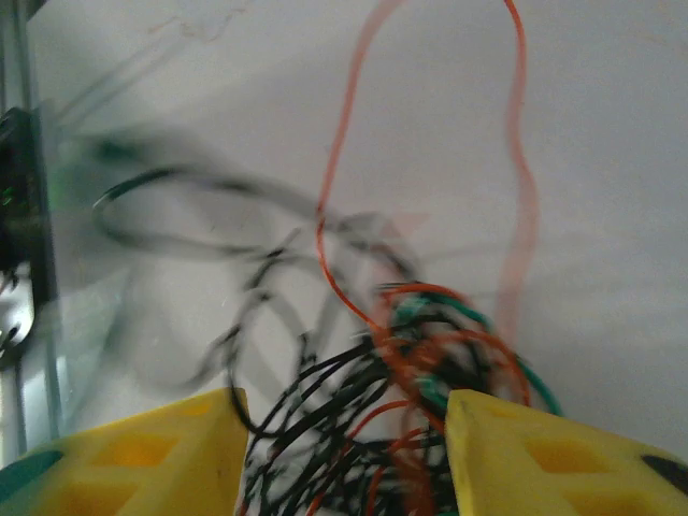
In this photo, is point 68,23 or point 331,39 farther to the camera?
point 68,23

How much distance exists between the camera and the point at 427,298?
5.79 inches

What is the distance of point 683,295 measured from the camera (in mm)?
117

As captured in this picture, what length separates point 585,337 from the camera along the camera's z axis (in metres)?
0.12

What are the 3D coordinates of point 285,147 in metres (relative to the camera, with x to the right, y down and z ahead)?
(-0.026, -0.052, 0.198)

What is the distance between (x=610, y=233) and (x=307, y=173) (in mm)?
118

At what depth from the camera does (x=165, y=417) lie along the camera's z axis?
76 millimetres

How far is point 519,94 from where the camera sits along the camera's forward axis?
6.04 inches

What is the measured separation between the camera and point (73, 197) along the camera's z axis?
0.883 feet

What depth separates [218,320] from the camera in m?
0.19

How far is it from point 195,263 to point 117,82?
165 millimetres

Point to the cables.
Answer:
[403,360]

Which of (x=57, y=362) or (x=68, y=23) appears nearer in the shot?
(x=57, y=362)

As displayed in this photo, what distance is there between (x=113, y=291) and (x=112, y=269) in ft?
0.04

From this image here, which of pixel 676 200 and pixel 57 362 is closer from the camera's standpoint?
pixel 676 200

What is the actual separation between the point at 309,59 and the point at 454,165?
98 mm

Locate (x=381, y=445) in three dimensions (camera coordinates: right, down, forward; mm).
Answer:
(13, 63, 141)

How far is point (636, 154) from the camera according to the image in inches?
5.16
